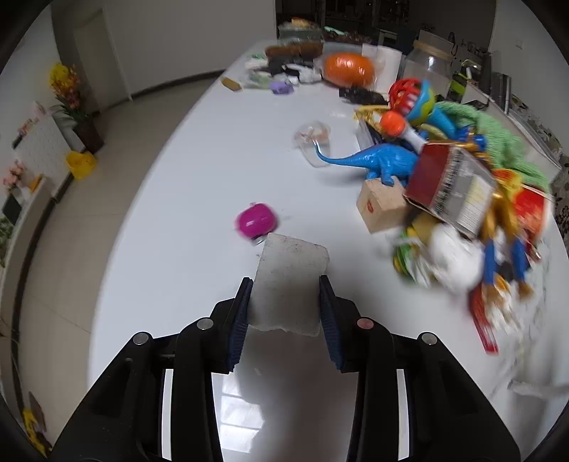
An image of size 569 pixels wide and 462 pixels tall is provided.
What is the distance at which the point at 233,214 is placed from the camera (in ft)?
0.671

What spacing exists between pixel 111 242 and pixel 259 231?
1.367 metres

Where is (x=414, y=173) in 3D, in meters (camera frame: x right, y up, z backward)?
(0.106, 0.047, -0.153)

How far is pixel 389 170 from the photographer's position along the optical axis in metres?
0.173

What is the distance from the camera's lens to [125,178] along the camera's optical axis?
1.332 meters

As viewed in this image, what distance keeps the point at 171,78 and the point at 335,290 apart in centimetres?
349.6

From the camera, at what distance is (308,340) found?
143 millimetres

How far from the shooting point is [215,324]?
0.076m

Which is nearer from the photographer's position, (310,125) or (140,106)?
(310,125)

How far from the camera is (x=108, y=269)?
17.2 cm

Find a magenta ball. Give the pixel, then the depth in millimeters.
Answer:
(257, 220), 178 millimeters

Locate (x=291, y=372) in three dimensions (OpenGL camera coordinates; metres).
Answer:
(0.004, -0.100, -0.131)

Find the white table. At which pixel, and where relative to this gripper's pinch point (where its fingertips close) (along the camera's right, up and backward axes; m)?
[199, 171], offset (-0.102, 0.106, -0.109)

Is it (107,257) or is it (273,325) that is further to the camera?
(107,257)

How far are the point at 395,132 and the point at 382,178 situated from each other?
49 millimetres

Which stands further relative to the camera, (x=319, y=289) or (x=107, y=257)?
(x=107, y=257)

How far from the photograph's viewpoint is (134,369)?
0.155ft

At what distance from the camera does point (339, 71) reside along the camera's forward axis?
32.1cm

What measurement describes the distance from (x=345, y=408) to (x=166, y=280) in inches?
7.01
